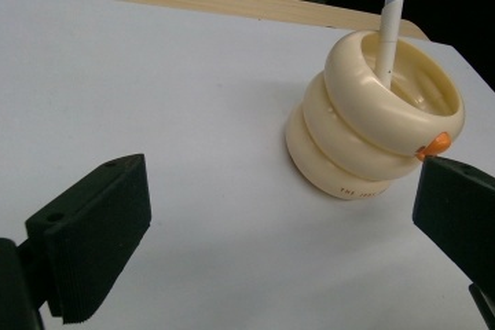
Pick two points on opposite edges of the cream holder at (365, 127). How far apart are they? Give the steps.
Physical span: about 12.6 cm
Opposite edges: (329, 193), (421, 51)
Span in pixels = sqrt((421 - 329)^2 + (193 - 51)^2) = 169 px
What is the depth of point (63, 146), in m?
0.187
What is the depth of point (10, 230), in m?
0.154
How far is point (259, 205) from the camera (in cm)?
21.6
